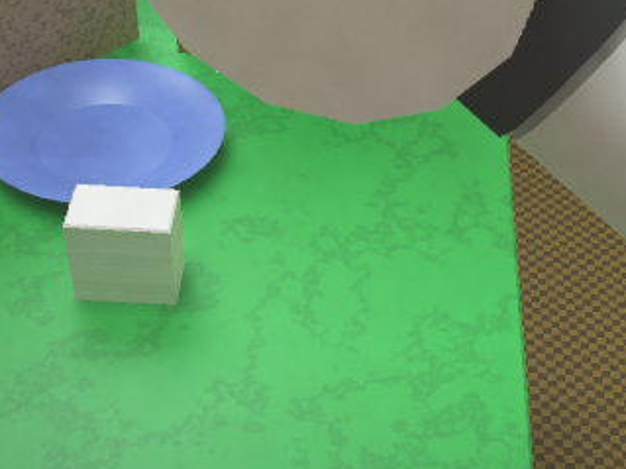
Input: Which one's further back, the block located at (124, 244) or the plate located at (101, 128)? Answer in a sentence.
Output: Comparing the plate located at (101, 128) and the block located at (124, 244), the more distant object is the plate.
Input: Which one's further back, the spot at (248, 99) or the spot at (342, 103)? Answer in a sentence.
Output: Comparing the spot at (342, 103) and the spot at (248, 99), the more distant object is the spot at (248, 99).
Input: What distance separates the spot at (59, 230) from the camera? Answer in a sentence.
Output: Measured from the camera, the spot at (59, 230) is 65.4 cm away.
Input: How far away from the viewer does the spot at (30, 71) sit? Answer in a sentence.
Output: The spot at (30, 71) appears at a camera distance of 74.3 cm.
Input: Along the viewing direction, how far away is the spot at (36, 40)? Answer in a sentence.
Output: The spot at (36, 40) has a depth from the camera of 73.5 cm.
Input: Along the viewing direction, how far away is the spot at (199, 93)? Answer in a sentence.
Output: The depth of the spot at (199, 93) is 73.0 cm.
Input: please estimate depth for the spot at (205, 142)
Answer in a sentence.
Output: The z-distance from the camera to the spot at (205, 142) is 69.5 cm.
